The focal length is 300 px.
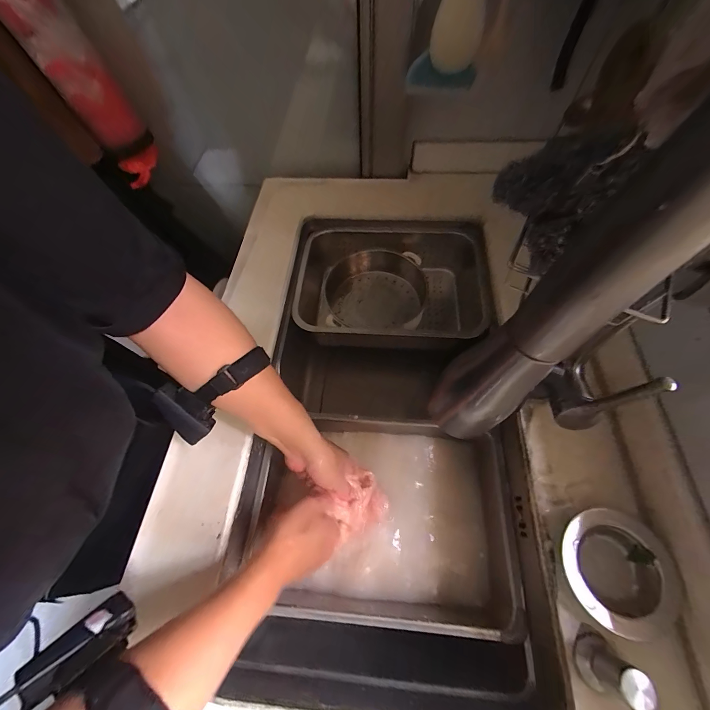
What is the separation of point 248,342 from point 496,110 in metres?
0.651

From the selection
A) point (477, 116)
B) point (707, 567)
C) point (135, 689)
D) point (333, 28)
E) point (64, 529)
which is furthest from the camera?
point (333, 28)

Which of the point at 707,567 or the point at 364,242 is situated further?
the point at 364,242

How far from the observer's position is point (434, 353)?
608mm

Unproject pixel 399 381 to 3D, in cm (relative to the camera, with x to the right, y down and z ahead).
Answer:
(10.3, 6.2, 69.5)

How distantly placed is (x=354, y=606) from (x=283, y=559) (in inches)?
6.33

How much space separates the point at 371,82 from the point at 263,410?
21.42 inches

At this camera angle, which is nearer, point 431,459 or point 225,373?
point 225,373

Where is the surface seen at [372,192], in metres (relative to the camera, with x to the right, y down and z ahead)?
(0.038, -0.358, 0.661)

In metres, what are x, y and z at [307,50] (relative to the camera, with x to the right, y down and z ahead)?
(-0.149, -0.963, 0.952)

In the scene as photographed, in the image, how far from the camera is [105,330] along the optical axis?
25.8 centimetres

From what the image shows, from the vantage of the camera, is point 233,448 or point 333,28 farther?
point 333,28

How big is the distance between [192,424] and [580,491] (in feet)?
1.504

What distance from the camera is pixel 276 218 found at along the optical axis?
62.4 cm

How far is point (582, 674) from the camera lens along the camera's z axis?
289mm

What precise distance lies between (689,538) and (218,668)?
45.6cm

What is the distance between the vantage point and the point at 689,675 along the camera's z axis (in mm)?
285

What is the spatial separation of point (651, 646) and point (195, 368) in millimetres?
510

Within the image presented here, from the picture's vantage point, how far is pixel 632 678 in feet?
0.828

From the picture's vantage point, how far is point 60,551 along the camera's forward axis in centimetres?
25.0

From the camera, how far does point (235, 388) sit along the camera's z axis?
12.35 inches

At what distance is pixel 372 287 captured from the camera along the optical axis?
695 millimetres

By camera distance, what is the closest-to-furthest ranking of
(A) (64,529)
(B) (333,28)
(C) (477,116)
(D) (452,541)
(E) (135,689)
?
(E) (135,689)
(A) (64,529)
(D) (452,541)
(C) (477,116)
(B) (333,28)
